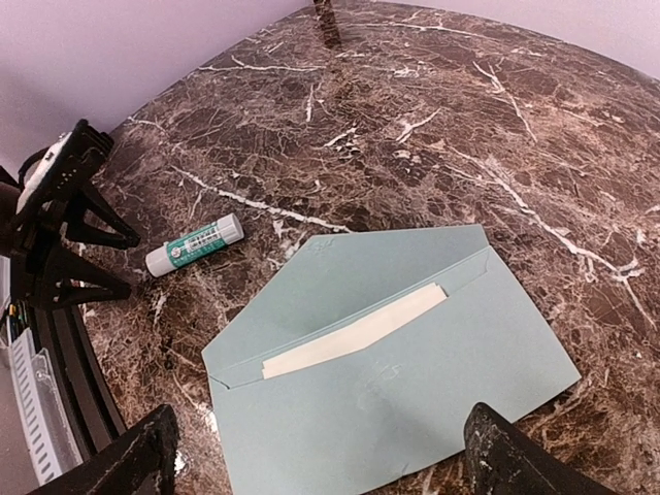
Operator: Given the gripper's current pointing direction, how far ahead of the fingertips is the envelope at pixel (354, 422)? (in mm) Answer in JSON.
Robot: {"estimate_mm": 65}
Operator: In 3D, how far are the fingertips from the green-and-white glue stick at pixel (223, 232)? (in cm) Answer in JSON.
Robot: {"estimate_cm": 21.5}
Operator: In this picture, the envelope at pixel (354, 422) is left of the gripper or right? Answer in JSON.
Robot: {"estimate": "right"}
